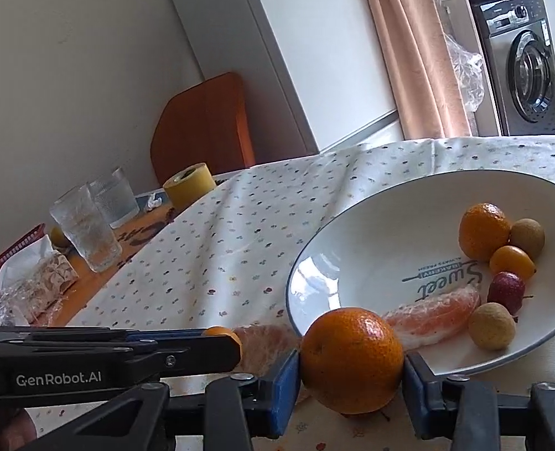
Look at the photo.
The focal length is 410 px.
The orange chair at x=203, y=127 and the white plate at x=397, y=205: which one is nearer to the camera? Answer: the white plate
How much distance separates the camera from the larger mandarin at x=351, y=359? Answer: 120 millimeters
Please tell me the depth of the yellow tape roll at x=187, y=185 as seen from the camera. Answer: 640 millimeters
For my depth test, please say which of the spot at pixel x=554, y=167 and the spot at pixel x=441, y=323 is the farther object. Answer: the spot at pixel x=554, y=167
Are the camera and the peeled citrus segment at x=433, y=316 separated by more than 490 millimeters? (Y/N) Answer: N
